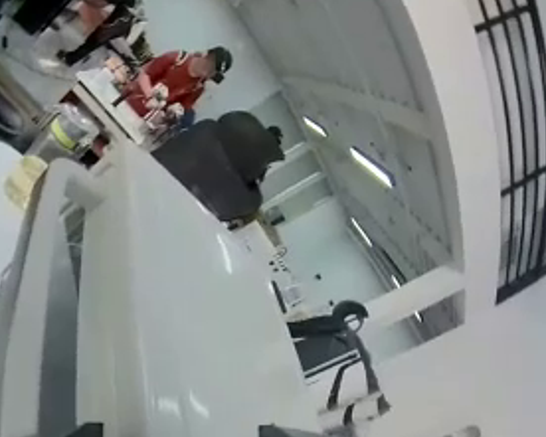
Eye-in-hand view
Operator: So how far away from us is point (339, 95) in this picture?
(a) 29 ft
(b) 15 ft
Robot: b
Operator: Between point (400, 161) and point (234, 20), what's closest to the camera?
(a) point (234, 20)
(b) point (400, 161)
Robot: b
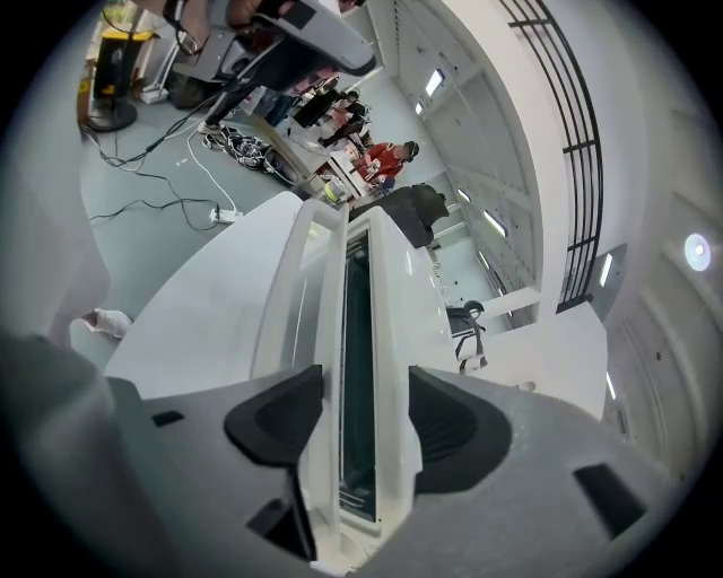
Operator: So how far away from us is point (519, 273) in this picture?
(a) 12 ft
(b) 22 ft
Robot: a
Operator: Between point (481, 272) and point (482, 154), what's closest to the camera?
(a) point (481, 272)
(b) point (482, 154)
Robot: b
